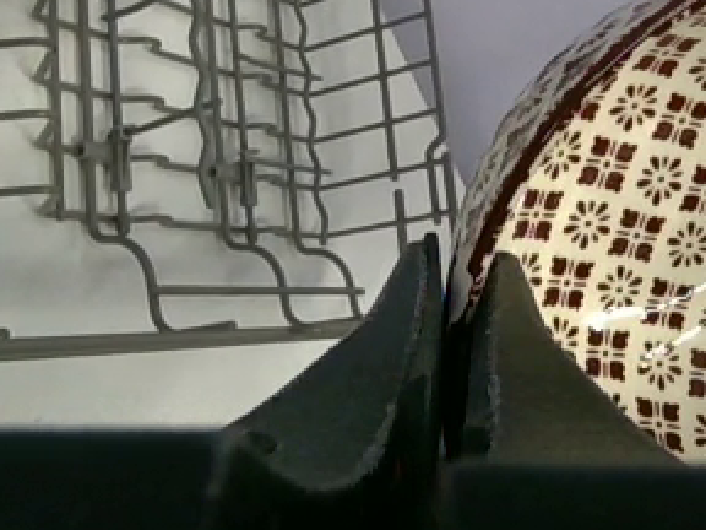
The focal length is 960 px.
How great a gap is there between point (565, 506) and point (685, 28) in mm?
134

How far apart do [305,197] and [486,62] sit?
22.7cm

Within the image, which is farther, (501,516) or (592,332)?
(592,332)

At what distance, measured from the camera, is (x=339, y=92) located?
0.611 m

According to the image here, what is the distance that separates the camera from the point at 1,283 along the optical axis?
16.11 inches

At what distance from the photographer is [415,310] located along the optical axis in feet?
0.375

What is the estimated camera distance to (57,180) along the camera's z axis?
43.2cm

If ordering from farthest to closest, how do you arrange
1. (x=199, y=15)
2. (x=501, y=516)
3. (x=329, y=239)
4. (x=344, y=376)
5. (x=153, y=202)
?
(x=329, y=239) > (x=199, y=15) > (x=153, y=202) > (x=344, y=376) > (x=501, y=516)

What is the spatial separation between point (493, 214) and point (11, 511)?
90mm

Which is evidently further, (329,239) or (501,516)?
(329,239)

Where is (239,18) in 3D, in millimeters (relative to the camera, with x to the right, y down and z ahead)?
(-64, -140, 548)

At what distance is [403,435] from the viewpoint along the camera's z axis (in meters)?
0.080

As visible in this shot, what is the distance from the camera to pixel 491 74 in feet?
2.371

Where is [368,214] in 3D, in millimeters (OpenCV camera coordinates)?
(12, -33, 624)

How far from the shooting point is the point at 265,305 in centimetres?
53.9

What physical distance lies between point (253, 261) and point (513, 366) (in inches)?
17.28

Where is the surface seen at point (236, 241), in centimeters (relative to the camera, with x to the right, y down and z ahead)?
(-5.9, -1.3, 51.7)

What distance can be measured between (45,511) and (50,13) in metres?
0.439

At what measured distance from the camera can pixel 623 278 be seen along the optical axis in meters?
0.175

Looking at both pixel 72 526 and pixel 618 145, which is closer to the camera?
pixel 72 526

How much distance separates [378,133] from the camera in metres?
0.644

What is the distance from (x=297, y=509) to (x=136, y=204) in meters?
0.436

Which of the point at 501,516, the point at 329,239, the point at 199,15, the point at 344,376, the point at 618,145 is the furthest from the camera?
the point at 329,239
